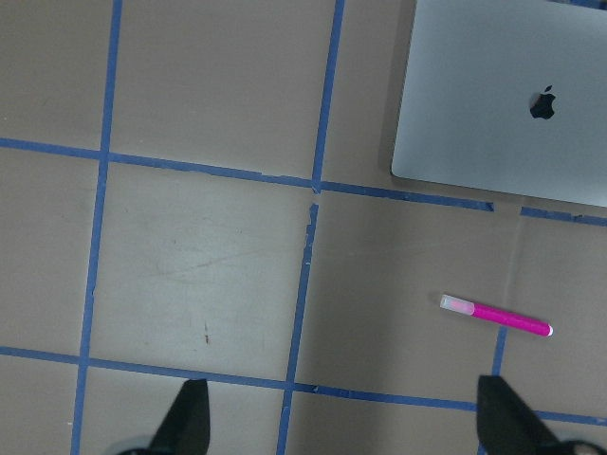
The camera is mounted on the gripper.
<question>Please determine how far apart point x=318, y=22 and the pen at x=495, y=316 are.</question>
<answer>Around 385 millimetres</answer>
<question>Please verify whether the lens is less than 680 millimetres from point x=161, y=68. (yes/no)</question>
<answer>Yes</answer>
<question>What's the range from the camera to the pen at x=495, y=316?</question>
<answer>Around 503 millimetres</answer>
